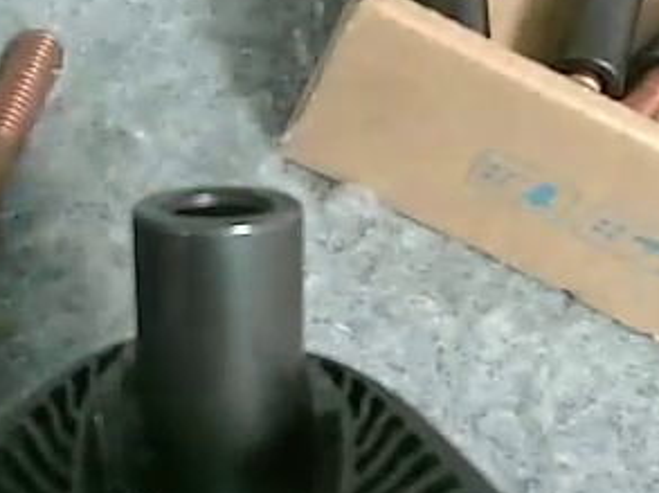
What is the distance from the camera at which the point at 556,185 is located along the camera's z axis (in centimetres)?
18.0

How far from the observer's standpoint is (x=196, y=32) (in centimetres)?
20.8

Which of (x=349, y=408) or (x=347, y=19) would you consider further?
(x=347, y=19)

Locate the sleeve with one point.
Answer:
[219, 320]

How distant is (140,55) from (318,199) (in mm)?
46

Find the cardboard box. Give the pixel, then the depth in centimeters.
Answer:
(657, 246), 18.5 centimeters

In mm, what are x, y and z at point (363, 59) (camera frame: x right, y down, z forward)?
(6, -31, 169)

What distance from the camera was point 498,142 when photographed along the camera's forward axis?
175mm

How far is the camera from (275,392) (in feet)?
0.378

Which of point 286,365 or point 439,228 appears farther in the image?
point 439,228

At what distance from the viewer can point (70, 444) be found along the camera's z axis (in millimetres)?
107

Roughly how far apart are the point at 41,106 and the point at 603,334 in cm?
11.9

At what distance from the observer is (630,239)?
0.610ft

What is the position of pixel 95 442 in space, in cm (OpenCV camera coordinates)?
(-2.5, 2.1, 11.0)

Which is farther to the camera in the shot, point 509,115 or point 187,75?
point 187,75

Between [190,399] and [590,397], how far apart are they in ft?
0.355

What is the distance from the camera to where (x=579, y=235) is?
0.190 metres

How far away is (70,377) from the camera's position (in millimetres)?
117

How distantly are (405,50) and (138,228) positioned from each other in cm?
6.8
